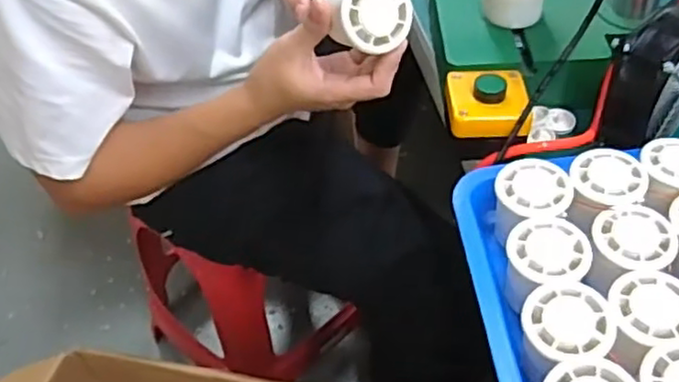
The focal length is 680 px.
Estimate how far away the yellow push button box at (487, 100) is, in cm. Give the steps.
Edge pixels: (446, 100), (528, 100)
Real size ≈ 7.2 cm
Apparent size = 528 − 446 = 82 px
Distance = focal length × real size ÷ apparent size = 680 × 7.2 ÷ 82 = 59.7 cm
